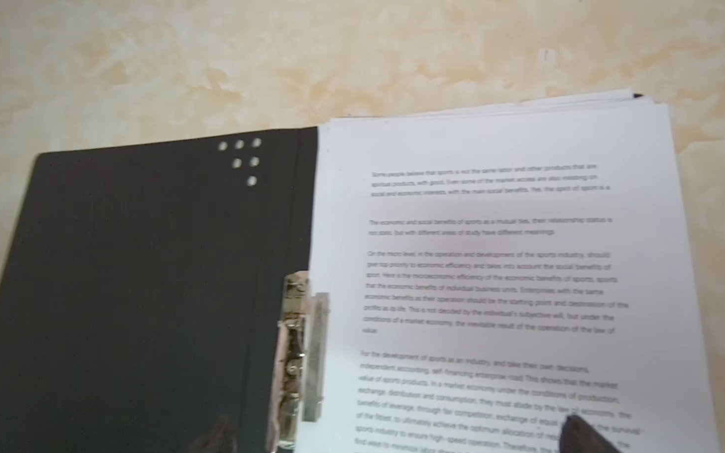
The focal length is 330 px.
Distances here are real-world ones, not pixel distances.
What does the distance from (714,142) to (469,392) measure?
0.654ft

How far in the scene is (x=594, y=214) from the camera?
186 millimetres

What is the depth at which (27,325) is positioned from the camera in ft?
0.916

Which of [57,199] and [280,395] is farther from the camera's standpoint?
[57,199]

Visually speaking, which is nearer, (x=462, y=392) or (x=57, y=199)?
(x=462, y=392)

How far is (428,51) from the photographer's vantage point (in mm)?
253

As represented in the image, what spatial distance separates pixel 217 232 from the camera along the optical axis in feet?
0.836

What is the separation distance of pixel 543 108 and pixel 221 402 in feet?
0.900

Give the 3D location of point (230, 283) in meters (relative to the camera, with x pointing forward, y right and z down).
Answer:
(0.239, -0.090, 0.038)

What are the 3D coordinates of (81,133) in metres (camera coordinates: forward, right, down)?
(0.331, -0.250, -0.077)

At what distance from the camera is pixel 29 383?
10.35 inches

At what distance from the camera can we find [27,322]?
280 mm

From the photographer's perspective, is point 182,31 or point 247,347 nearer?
point 247,347

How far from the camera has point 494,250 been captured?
193mm

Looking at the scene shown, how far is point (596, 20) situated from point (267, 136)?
0.249m

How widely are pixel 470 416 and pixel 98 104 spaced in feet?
1.291

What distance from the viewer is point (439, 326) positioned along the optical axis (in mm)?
189

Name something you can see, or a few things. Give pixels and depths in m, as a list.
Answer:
- clip [293,360]: 0.207 m
